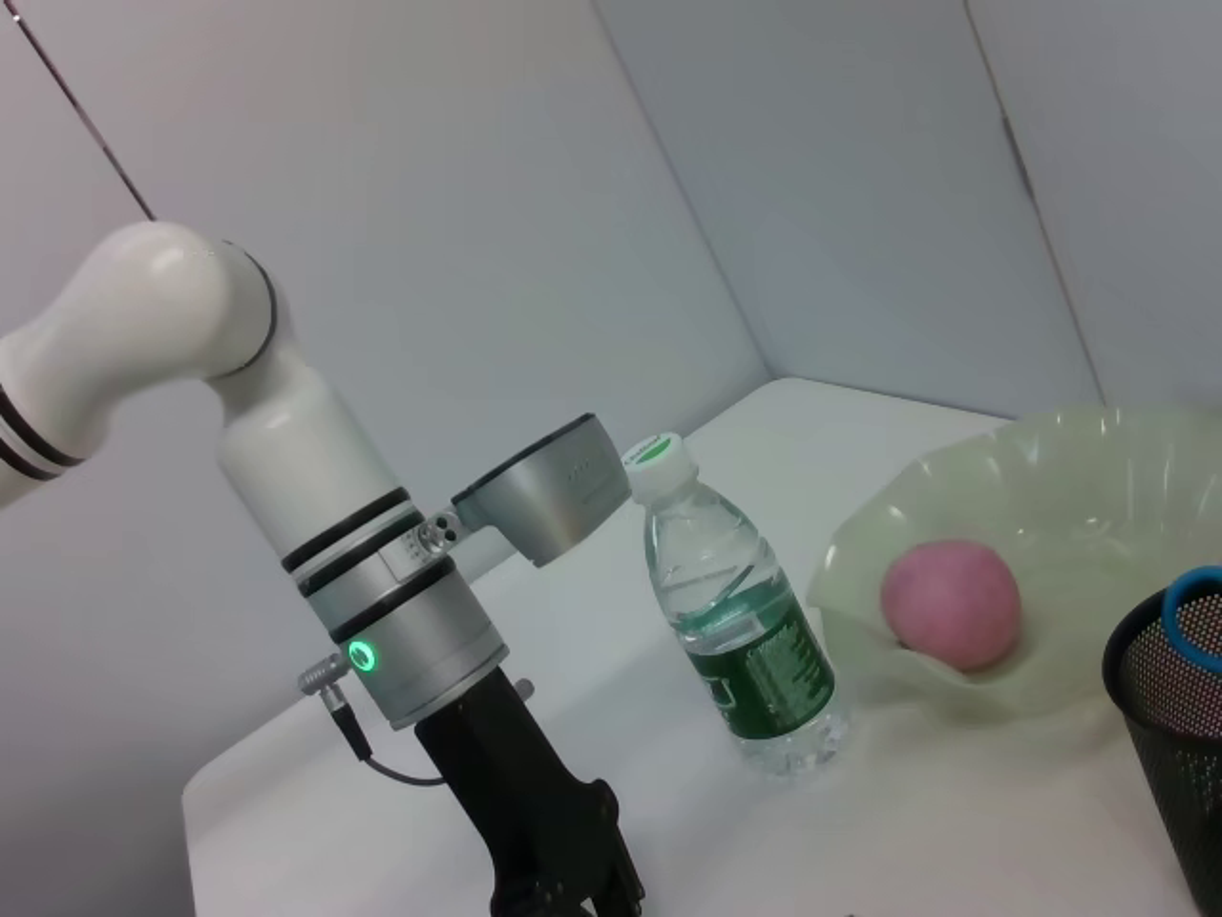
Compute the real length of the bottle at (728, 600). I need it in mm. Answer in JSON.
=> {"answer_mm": 179}
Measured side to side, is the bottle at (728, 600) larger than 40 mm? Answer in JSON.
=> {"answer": true}
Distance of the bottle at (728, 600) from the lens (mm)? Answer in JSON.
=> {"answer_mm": 528}
